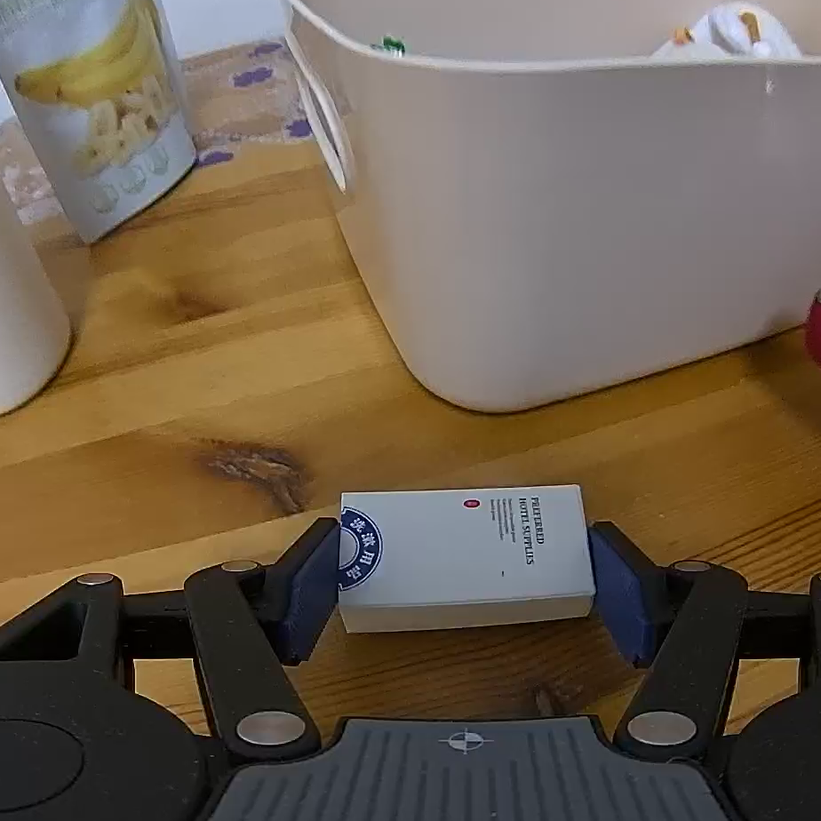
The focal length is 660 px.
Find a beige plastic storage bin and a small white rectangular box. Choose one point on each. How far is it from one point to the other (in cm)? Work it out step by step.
Beige plastic storage bin: pixel (560, 213), depth ≈ 13.9 cm
Small white rectangular box: pixel (447, 558), depth ≈ 14.5 cm
Offset in the image plane ≈ 7.9 cm
Depth offset = 14.5 − 13.9 = 0.6 cm
Total distance = √(offset in the image plane² + depth offset²) = √(7.9² + 0.6²) = 7.9 cm
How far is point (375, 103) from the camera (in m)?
0.127
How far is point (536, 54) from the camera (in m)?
0.311
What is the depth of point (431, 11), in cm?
27.6
